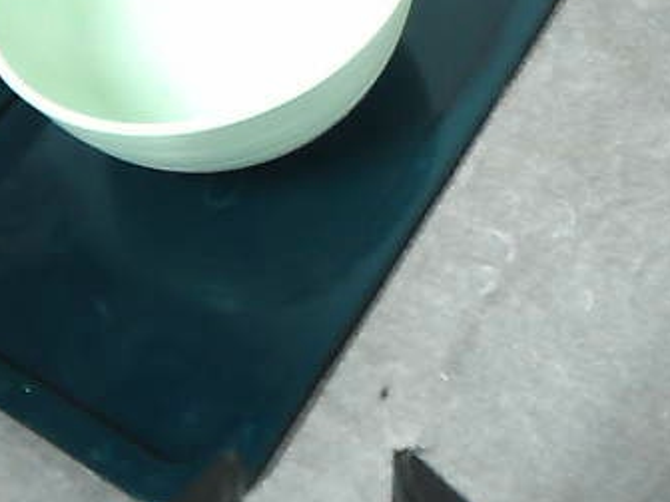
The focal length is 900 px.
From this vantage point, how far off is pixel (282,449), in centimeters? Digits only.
25.4
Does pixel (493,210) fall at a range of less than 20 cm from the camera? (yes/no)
No.
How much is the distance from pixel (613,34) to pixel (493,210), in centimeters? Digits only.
7.6
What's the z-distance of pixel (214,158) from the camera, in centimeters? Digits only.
24.9
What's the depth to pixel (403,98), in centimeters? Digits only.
29.9
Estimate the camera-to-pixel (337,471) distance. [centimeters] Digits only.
24.9
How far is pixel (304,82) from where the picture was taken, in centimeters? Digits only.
23.3
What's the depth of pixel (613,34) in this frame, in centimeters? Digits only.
30.1
